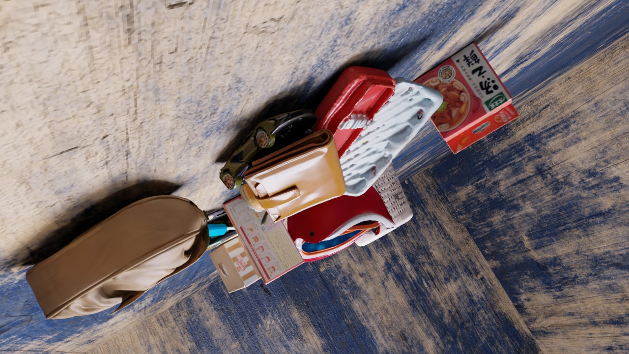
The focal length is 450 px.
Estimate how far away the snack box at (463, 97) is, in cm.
68.5
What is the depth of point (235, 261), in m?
0.876
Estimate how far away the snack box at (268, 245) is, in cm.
78.5
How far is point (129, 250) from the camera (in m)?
0.482
